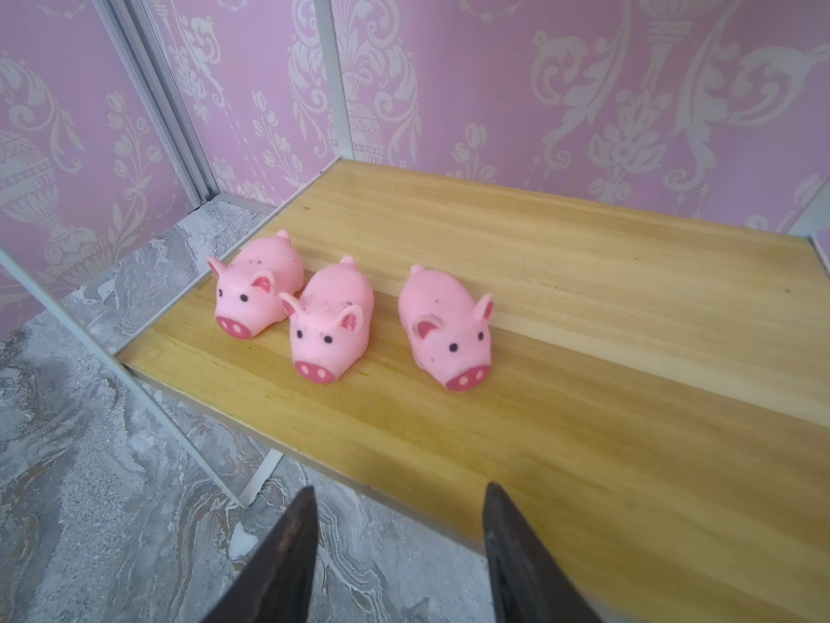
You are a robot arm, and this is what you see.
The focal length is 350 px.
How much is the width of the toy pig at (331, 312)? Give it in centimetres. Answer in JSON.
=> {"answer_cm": 3.7}
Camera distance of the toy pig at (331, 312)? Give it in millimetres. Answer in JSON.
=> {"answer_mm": 130}
